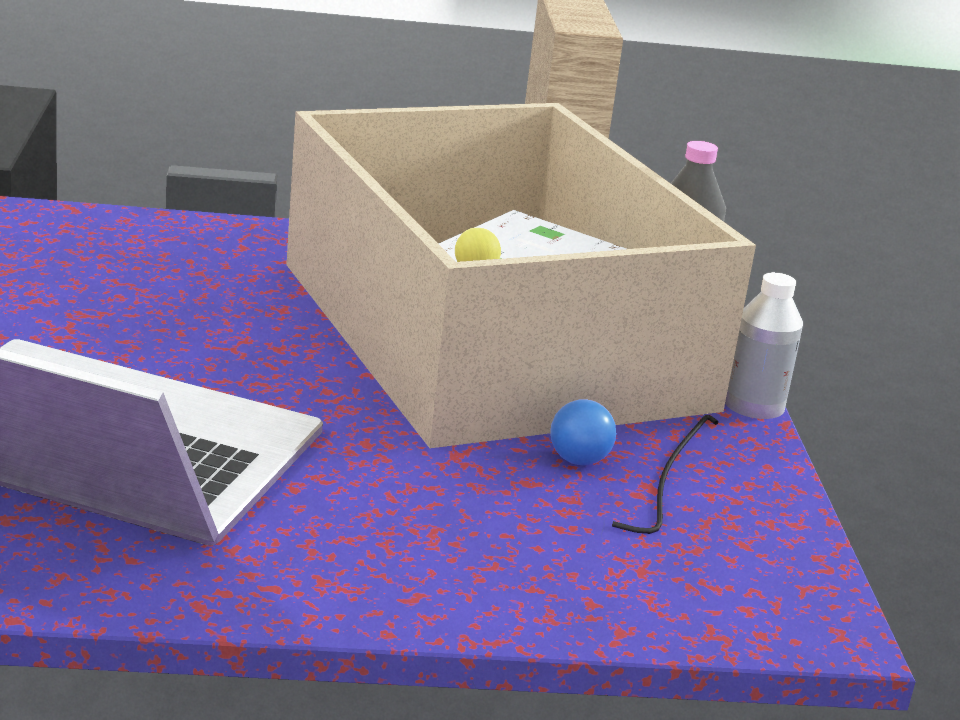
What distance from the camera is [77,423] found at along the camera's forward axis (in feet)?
3.805

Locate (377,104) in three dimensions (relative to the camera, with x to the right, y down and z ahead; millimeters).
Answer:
(-317, -789, 5078)

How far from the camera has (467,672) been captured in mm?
1169

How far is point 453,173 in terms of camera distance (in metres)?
1.763

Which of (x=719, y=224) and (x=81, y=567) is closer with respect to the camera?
(x=81, y=567)

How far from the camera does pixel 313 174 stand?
1.636 metres

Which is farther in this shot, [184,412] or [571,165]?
[571,165]

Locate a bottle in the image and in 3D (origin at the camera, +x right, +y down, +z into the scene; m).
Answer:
(766,350), at (0.263, -0.009, 1.510)

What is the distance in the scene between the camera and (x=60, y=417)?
3.810 ft

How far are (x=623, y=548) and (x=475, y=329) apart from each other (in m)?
0.225

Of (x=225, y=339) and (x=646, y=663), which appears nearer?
(x=646, y=663)

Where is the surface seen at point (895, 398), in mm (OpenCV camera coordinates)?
(912, 84, 3607)

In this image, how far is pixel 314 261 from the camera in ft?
5.441

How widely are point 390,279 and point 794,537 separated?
1.378 ft

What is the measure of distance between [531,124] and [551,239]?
0.212m

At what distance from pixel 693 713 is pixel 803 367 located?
1.340 meters

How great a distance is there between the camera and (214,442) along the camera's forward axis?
1367mm

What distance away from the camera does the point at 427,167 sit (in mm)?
1747

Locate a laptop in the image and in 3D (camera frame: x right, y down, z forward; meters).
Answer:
(139,442), at (-0.238, 0.058, 1.151)
